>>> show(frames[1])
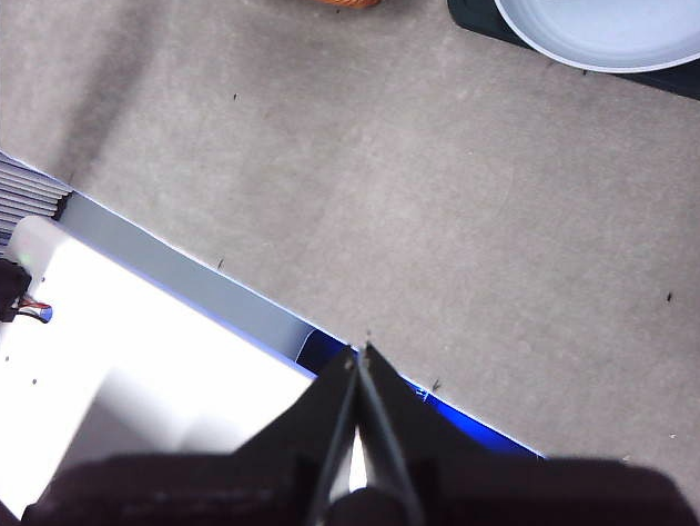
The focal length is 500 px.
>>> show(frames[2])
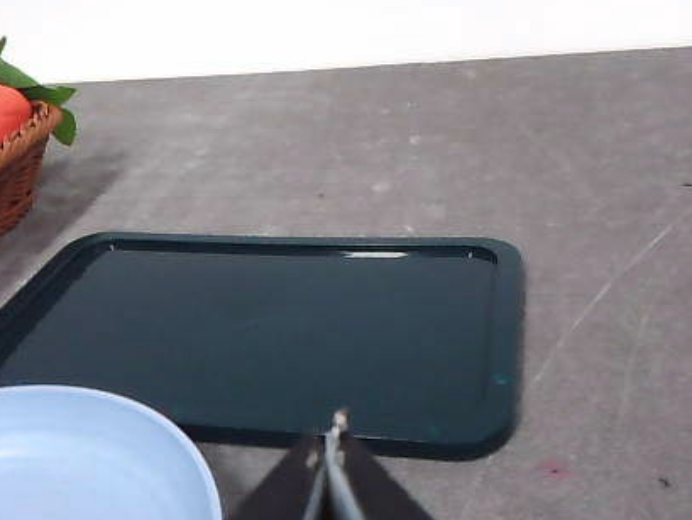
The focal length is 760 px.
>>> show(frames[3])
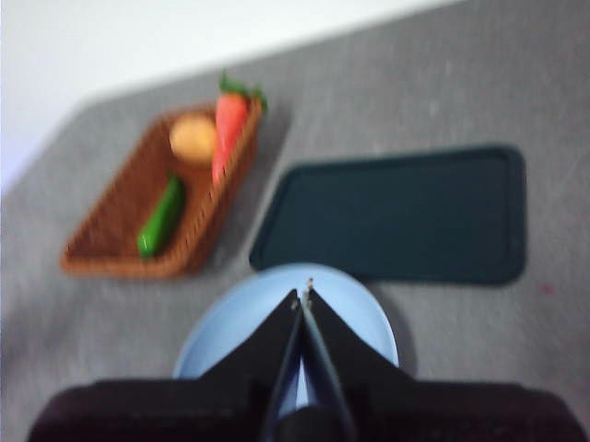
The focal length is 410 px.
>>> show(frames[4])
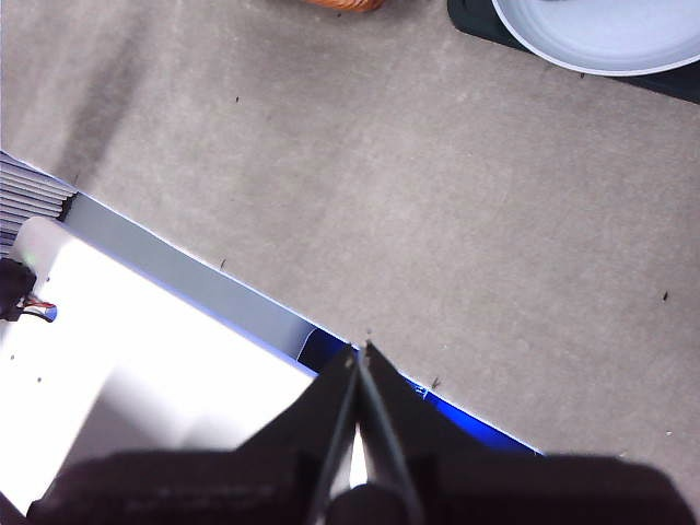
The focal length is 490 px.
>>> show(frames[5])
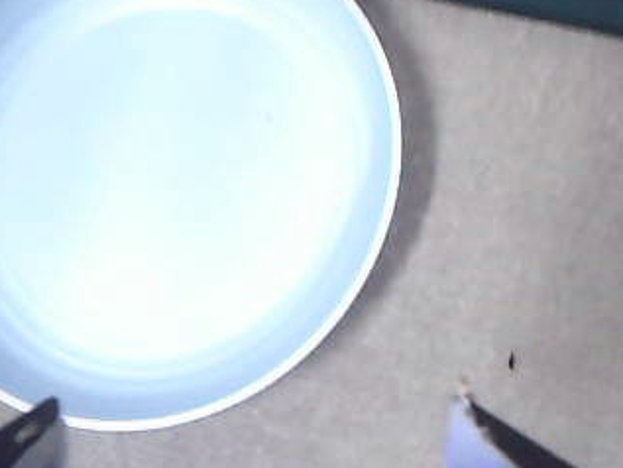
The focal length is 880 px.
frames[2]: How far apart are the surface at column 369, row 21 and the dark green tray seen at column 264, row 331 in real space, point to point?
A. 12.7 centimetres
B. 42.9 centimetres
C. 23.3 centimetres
B

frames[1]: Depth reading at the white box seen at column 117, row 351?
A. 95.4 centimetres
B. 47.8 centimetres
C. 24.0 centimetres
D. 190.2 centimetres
B

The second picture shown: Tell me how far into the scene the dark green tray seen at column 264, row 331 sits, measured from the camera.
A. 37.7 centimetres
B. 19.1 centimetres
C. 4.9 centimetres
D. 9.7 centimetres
A

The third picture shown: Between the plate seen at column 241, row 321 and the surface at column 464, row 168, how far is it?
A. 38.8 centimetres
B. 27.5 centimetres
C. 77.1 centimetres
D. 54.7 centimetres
B

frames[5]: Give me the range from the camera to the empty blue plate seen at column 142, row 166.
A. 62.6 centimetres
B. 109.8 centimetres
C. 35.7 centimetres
C

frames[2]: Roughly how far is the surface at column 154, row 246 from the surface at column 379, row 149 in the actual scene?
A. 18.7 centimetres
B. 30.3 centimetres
A

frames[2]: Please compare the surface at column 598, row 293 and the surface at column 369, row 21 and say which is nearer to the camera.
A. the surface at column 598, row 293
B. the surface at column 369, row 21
A

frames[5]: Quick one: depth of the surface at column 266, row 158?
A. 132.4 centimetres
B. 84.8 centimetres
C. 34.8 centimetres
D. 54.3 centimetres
C

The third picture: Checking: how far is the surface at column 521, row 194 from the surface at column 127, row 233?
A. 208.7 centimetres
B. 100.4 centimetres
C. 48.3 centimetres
C

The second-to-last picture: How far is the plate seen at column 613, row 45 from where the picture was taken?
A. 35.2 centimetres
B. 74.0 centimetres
A

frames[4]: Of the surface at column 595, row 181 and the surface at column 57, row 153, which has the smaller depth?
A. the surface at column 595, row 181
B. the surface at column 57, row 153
A

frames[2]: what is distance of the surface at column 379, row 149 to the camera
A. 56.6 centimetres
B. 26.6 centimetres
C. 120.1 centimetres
A

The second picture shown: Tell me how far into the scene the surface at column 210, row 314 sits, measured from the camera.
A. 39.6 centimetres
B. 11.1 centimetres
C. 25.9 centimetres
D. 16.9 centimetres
A

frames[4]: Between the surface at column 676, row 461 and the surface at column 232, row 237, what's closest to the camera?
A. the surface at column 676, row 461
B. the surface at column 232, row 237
A

